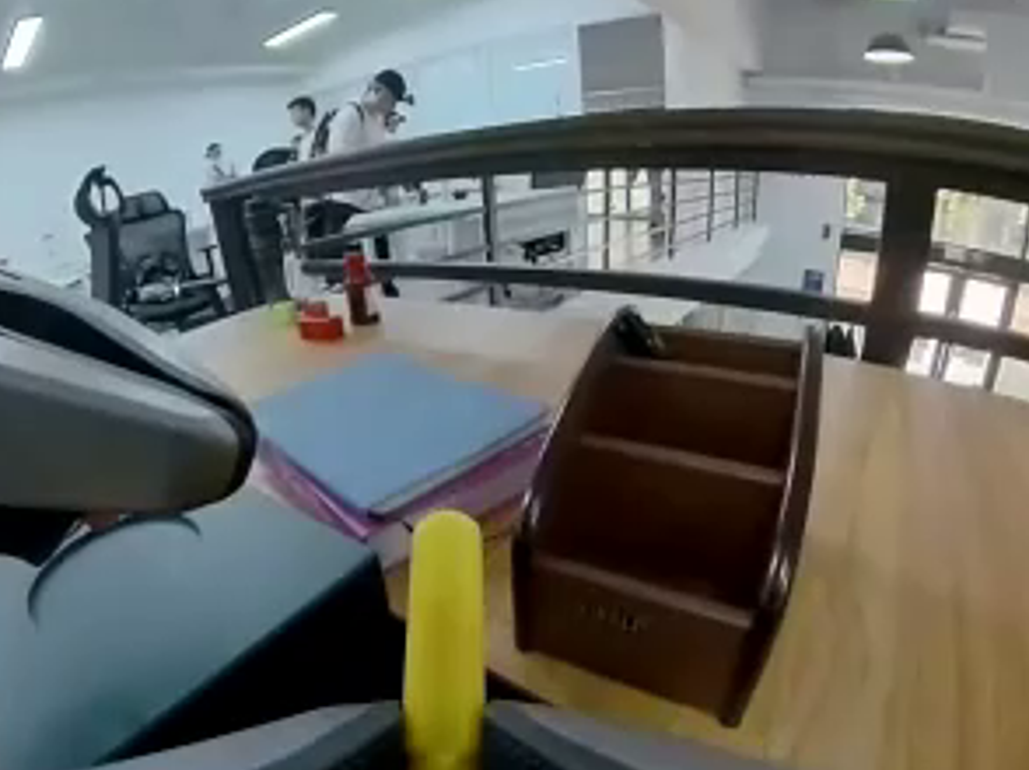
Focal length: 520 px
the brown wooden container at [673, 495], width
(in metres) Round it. It's about 0.10 m across.
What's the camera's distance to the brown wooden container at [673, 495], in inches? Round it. 8 in from the camera.
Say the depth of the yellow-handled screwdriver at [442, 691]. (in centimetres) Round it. Somewhere near 11 cm.
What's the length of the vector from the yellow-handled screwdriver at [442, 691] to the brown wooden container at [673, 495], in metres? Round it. Best guess: 0.14 m.
